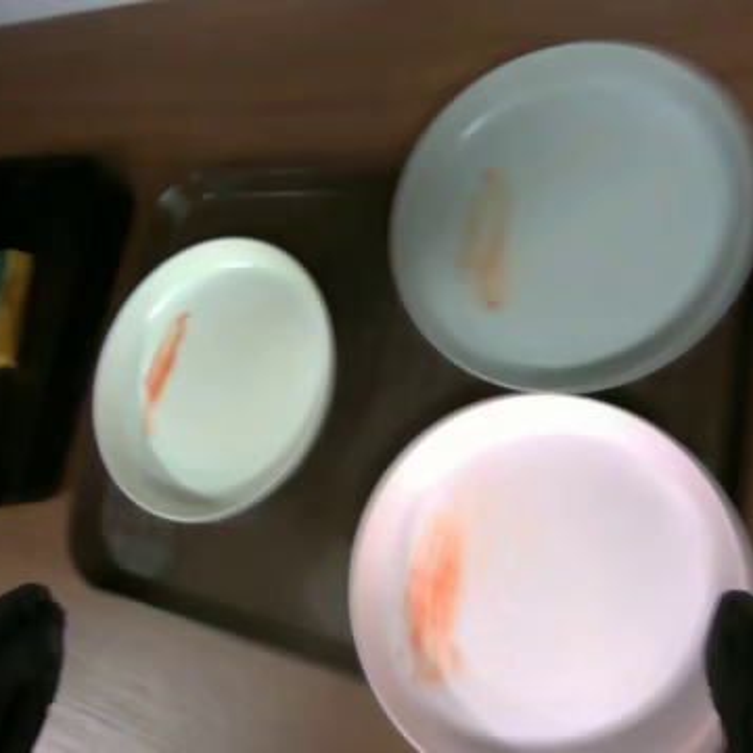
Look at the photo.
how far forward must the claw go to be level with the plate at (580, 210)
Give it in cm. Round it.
30 cm ahead.
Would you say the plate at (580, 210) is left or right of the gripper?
Looks like right.
